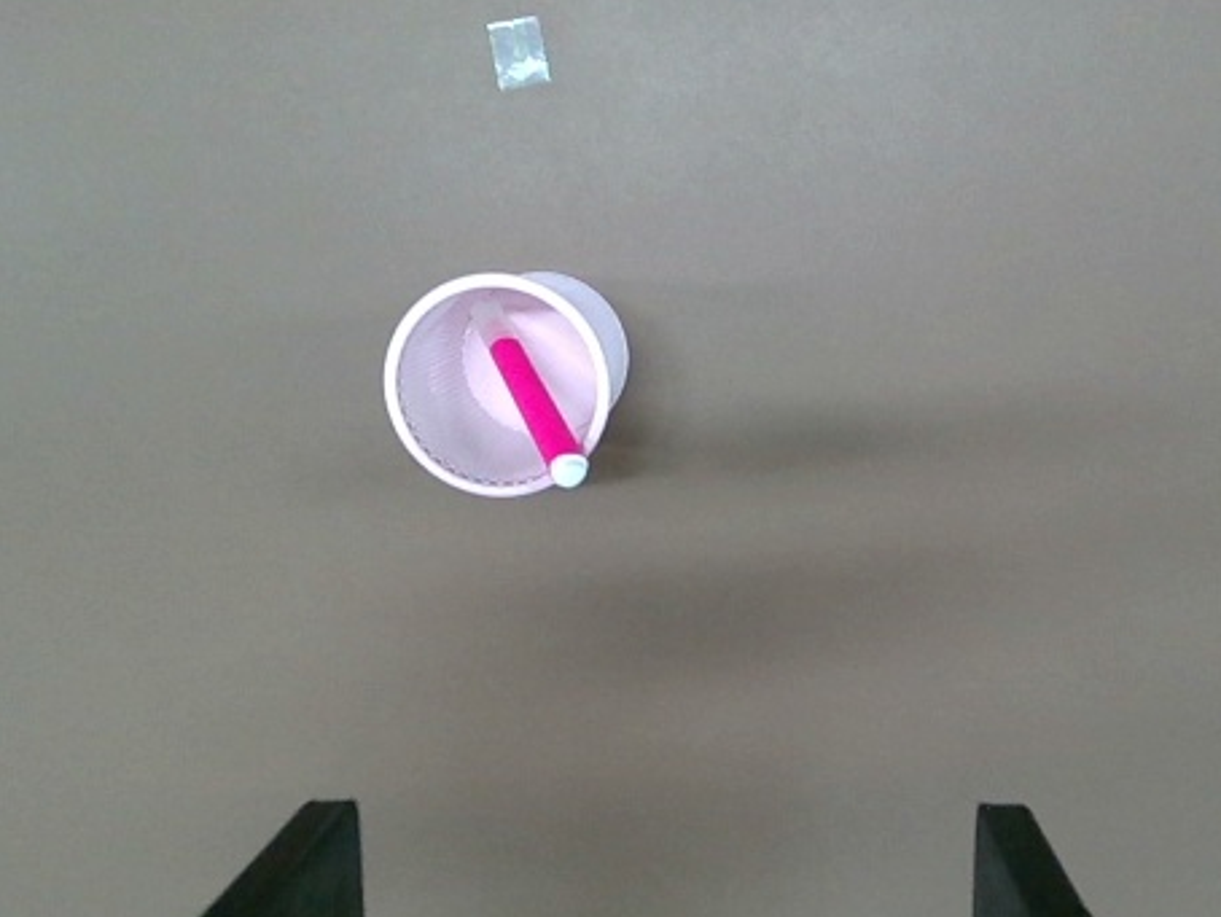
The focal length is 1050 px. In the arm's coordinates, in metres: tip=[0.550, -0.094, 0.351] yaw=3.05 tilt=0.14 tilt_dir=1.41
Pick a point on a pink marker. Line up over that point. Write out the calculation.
Pink marker: pixel (558, 447)
Going straight down, the gripper lands at: (723, 397)
Gap right in the picture ≈ -0.062 m
Gap up in the picture ≈ 0.001 m
Picture right, in the arm's axes = (cos(yaw), sin(yaw)) = (cos(3.05), sin(3.05)) = (-0.996, 0.091)
Picture up, in the arm's axes = (-sin(yaw), cos(yaw)) = (-0.091, -0.996)
Move = gap right · picture right + gap up · picture up = -0.062 · (-0.996, 0.091) + 0.001 · (-0.091, -0.996) = (0.062, -0.007) m
Goal = tip + move = (0.550, -0.094) + (0.062, -0.007) = (0.612, -0.101) m
Distance to move = √(0.062² + (-0.007)²) = 0.062 m
Lined up already (within 0.02 m)? 0.062 ≥ 0.02, so no
